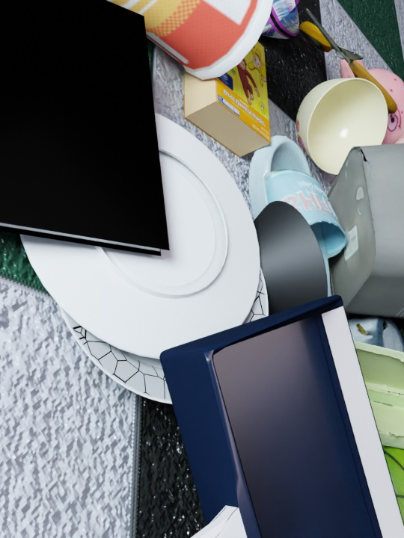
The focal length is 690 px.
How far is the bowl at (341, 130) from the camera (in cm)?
85.5
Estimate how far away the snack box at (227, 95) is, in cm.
70.2
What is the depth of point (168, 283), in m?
0.507
